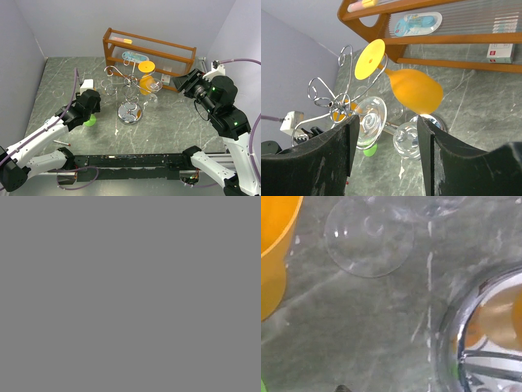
[request] Give the 3D distance separating point (390,302) and point (489,248). [cm]
[reply] 8.8 cm.
[request] how far away is point (332,288) from point (388,329)
[cm]
[reply] 5.1 cm.
[request] Give me the depth of point (332,288). [cm]
[reply] 31.6 cm.
[request] What's the depth of point (489,248) in this frame? [cm]
[reply] 35.3 cm.
[request] How far from the camera would you say point (504,327) is? [cm]
[reply] 32.1 cm.
[request] Check: point (388,329) nearer than 70 cm to camera? Answer yes or no.
[reply] Yes.
[request] i need the depth for point (280,386)
[cm]
[reply] 29.2 cm.
